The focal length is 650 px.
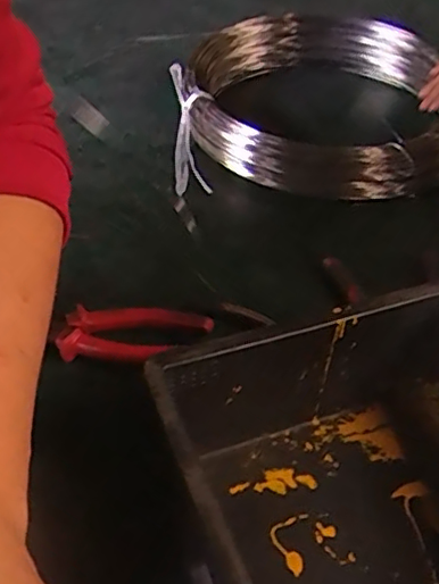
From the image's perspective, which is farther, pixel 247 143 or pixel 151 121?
pixel 151 121

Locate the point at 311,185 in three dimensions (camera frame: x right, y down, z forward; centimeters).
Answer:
(10.5, -12.2, 74.2)

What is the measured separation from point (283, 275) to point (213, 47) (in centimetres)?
38.8

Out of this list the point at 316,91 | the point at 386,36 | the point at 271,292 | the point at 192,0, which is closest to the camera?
the point at 271,292

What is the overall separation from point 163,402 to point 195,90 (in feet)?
1.706

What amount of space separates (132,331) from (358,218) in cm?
31.0

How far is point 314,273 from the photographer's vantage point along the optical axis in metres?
0.651

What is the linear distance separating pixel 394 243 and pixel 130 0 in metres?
0.672

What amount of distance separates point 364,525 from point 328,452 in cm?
5.9

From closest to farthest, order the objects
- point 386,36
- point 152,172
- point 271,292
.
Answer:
point 271,292, point 152,172, point 386,36

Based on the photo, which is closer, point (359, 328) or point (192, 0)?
point (359, 328)

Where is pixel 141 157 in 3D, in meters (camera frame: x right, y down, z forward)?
(-0.099, -0.171, 0.811)

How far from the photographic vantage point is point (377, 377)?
1.665ft

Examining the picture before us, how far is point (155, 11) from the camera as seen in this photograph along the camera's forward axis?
107.9cm

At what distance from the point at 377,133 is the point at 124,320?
0.485 m

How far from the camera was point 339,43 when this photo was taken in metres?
0.998

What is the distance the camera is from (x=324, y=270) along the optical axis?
65.0 centimetres

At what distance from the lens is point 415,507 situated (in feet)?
1.572

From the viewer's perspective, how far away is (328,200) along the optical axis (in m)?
0.738

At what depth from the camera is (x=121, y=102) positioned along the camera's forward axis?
909mm

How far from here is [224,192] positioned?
30.43 inches

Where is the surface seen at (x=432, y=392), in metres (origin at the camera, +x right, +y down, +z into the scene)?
(0.171, 0.080, 0.525)

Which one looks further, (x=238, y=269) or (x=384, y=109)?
(x=384, y=109)
